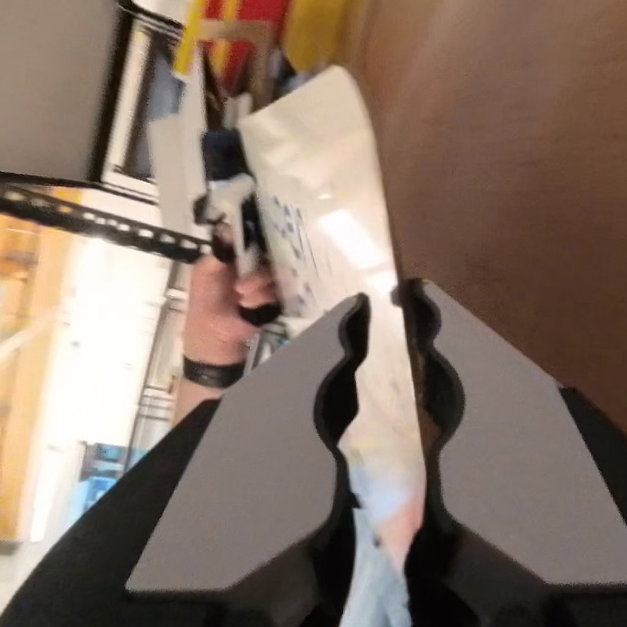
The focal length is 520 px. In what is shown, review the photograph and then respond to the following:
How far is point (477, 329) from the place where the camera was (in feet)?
0.357

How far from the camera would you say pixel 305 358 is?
0.346 feet

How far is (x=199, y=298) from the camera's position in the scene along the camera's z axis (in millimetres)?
523

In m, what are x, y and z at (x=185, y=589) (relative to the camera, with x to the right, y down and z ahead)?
(-0.015, 0.034, 0.066)

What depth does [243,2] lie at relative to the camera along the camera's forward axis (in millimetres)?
1225

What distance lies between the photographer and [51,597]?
0.067m

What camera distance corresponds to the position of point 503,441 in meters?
0.080

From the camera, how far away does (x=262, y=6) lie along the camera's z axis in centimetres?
124.6

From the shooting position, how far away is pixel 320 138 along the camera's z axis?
0.194m

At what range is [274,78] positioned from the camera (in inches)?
35.95
